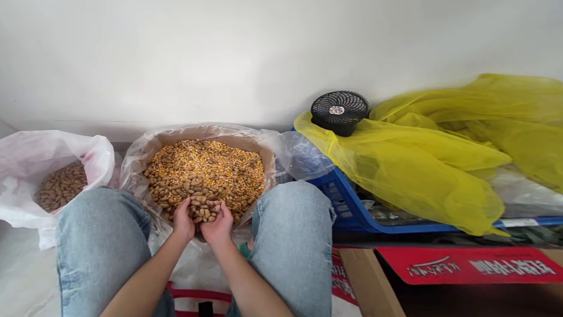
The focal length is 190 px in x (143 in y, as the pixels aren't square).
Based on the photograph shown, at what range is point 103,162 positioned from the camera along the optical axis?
43.9 cm

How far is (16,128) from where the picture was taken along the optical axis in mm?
389

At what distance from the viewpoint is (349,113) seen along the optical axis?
64.9 cm

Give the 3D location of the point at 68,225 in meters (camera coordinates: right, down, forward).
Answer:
(-0.332, 0.153, 0.231)

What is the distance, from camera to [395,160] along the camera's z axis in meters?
0.630

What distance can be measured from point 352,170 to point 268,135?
0.247 metres

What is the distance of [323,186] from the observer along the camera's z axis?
2.209 ft

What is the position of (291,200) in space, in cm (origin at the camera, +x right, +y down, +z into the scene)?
(1.4, 10.7, 42.2)

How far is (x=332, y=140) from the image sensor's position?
0.571 metres

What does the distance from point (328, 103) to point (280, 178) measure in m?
0.338

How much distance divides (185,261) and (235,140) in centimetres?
59.8

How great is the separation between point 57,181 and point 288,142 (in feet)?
2.961

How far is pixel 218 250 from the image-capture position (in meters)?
0.406

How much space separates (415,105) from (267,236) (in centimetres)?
67.8

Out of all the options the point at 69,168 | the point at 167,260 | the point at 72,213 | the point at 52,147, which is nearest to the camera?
the point at 72,213

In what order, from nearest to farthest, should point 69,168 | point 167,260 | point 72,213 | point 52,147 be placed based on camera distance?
point 72,213
point 167,260
point 52,147
point 69,168

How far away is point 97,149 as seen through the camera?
18.62 inches

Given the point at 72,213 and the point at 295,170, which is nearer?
the point at 72,213

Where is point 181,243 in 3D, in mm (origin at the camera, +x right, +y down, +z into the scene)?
(-200, 235, 380)

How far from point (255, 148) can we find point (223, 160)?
142mm

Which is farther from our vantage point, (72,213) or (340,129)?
(340,129)

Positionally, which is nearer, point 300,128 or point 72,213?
point 72,213

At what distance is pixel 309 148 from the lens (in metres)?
0.627
